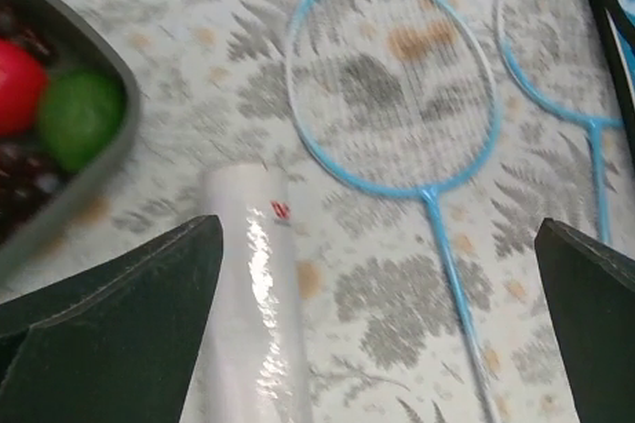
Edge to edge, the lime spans 6.9 cm.
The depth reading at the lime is 39.6 cm.
